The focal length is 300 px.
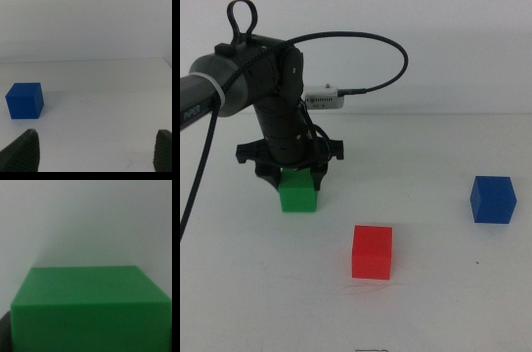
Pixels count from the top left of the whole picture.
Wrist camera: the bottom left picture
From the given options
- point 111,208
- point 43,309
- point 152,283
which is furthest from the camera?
point 111,208

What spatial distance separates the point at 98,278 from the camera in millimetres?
119

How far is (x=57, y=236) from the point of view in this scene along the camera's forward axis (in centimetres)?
13.6

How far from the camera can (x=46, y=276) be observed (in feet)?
0.404

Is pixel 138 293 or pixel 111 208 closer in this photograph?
pixel 138 293

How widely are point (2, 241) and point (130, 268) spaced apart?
60mm

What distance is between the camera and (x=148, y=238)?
14.2 cm

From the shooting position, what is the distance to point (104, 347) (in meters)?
0.094

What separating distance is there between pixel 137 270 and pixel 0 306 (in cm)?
6.5

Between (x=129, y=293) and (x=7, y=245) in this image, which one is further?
(x=7, y=245)

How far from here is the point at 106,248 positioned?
0.140 meters

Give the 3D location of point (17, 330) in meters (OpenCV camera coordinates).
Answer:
(-0.021, 0.020, 0.091)

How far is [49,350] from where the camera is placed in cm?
9.3

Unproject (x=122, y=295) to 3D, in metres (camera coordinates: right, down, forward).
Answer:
(0.012, 0.010, 0.099)

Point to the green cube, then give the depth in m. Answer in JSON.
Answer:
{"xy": [91, 319], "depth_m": 0.092}

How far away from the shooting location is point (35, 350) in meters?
0.092

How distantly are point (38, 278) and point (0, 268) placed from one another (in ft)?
0.087
